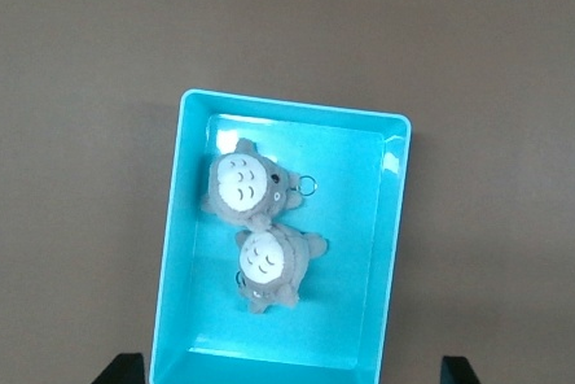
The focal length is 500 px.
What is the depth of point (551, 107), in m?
0.636
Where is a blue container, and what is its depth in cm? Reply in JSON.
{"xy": [333, 326], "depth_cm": 63.5}
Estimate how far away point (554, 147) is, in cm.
63.8
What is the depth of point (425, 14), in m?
0.627
